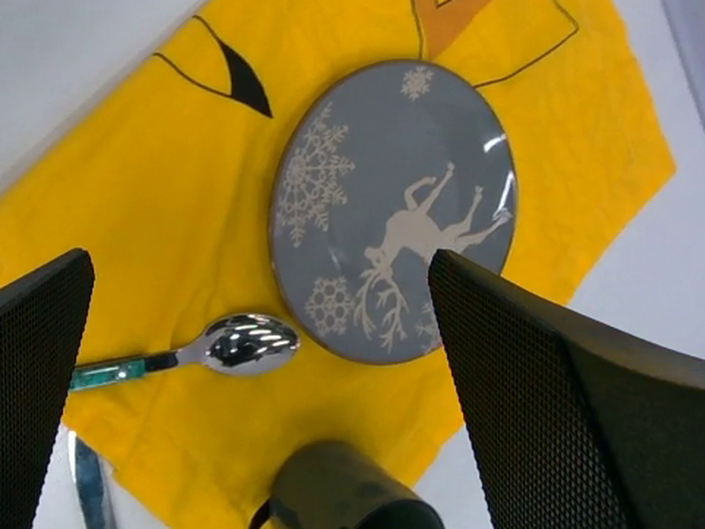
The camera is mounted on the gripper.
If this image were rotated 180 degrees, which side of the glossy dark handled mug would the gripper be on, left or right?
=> right
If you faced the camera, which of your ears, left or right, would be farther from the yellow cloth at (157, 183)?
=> left
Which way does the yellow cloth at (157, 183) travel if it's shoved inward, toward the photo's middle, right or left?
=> right
